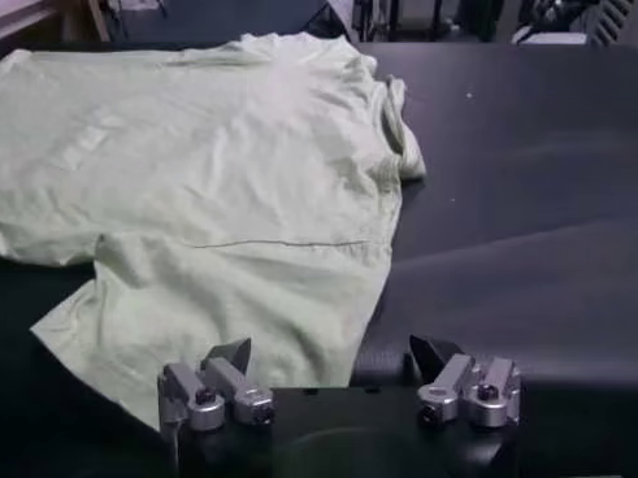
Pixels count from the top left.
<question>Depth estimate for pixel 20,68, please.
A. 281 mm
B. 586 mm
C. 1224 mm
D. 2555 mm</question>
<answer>B</answer>
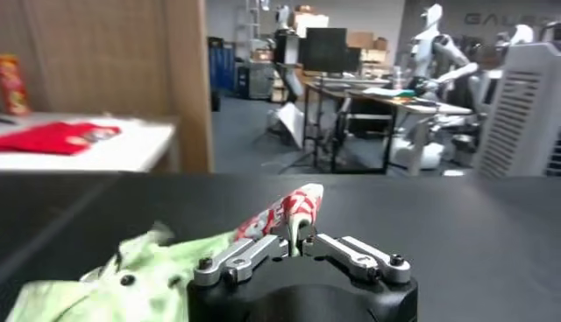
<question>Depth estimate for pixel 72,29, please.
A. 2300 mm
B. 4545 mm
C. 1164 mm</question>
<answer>C</answer>
